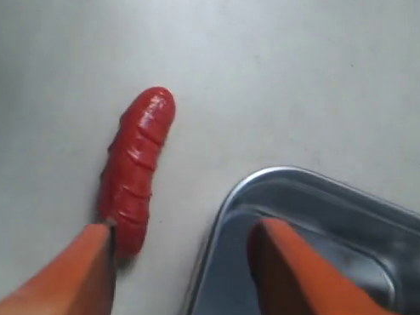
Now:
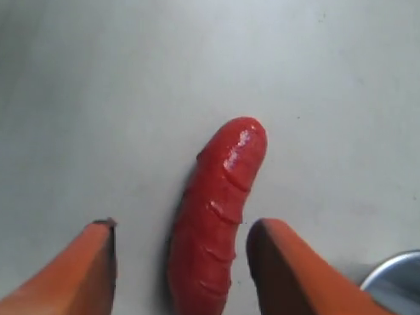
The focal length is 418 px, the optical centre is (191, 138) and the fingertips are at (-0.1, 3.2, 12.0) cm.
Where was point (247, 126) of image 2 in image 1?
[157, 93]
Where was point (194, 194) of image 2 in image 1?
[115, 148]
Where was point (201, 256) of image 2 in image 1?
[120, 192]
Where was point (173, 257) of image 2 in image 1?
[99, 196]
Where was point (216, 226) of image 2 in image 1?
[132, 169]
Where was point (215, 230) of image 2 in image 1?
[131, 172]
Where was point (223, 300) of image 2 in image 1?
[143, 229]
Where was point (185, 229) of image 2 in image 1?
[108, 174]
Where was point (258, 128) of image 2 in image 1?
[167, 94]
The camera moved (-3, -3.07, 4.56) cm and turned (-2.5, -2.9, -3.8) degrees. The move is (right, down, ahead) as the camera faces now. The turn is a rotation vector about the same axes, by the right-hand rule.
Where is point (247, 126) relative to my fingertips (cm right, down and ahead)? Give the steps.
Same point in image 1: (157, 93)
Lens distortion: small
Corrected for the turn = (157, 93) rotated by (2.5, 2.9, 3.8) degrees = (182, 73)
Parallax in x = 182 − 247 = -65 px
Pixels from centre = 182 − 191 = -9 px
Depth = (focal length × move right − pixels from centre × move ahead) / parallax = (418 × (-3) − (-9) × 4.56) / (-65) = (-1254 − (-41.04)) / (-65) = -1212.96 / (-65) = 18.7 cm
Right of the camera = (x − centre x) × depth / focal length = (247 − 191) × 18.7 / 418 = 2.5 cm
Down from the camera = (y − centre y) × depth / focal length = (126 − 138) × 18.7 / 418 = -0.5 cm
From the fingertips = (right, down, depth) − fingertips = (2.5, -0.5, 18.7) − (-0.1, 3.2, 12.0) = (2.6, -3.7, 6.7) cm
Between the fingers? no
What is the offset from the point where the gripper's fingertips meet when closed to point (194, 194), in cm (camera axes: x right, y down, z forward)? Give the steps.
Same point in image 1: (115, 148)
Lens distortion: small
Corrected for the turn = (115, 148) rotated by (2.5, 2.9, 3.8) degrees = (137, 125)
Parallax in y = 125 − 194 = -69 px
Pixels from centre = 125 − 138 = -13 px
Depth = (focal length × move down − pixels from centre × move ahead) / parallax = (418 × (-3.07) − (-13) × 4.56) / (-69) = (-1283.26 − (-59.28)) / (-69) = -1223.98 / (-69) = 17.7 cm
Right of the camera = (x − centre x) × depth / focal length = (194 − 191) × 17.7 / 418 = 0.1 cm
Down from the camera = (y − centre y) × depth / focal length = (194 − 138) × 17.7 / 418 = 2.4 cm
From the fingertips = (right, down, depth) − fingertips = (0.1, 2.4, 17.7) − (-0.1, 3.2, 12.0) = (0.2, -0.8, 5.7) cm
Between the fingers? no
